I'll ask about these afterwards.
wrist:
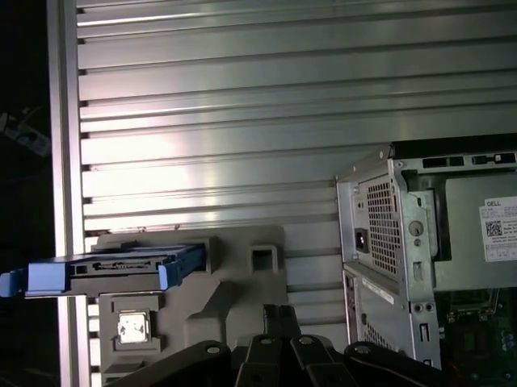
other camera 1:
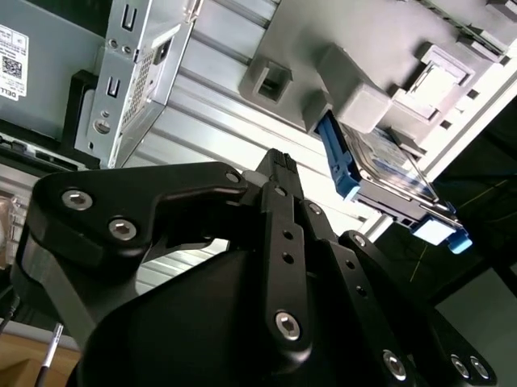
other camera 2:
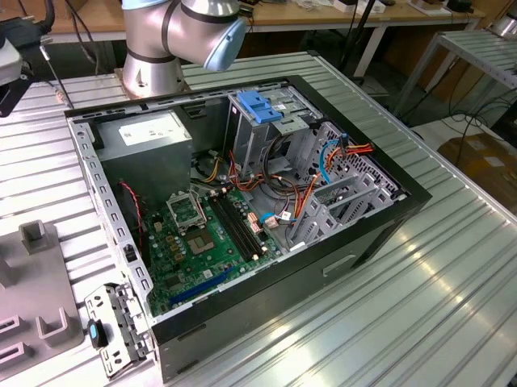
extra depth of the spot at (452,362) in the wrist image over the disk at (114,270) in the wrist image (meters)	0.12
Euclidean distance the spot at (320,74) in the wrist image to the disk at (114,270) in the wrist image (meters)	0.31
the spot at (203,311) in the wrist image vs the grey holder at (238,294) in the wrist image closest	spot at (203,311) in the wrist image
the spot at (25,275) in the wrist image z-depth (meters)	0.22
